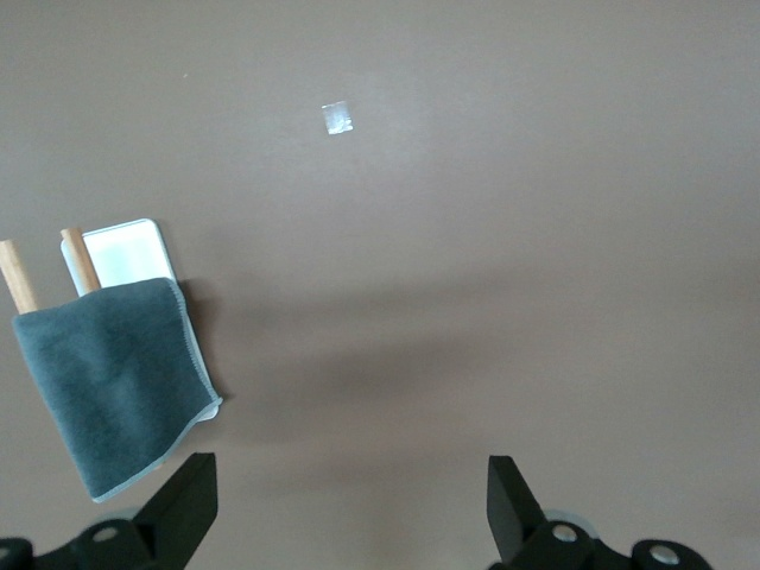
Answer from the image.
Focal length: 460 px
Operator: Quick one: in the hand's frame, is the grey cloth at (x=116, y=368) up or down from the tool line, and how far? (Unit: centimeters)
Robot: Down by 3.4 centimeters
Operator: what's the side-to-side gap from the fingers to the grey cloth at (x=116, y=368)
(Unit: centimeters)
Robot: Left by 23.9 centimeters
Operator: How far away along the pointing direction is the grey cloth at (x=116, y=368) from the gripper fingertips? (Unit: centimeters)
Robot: Roughly 26.0 centimeters
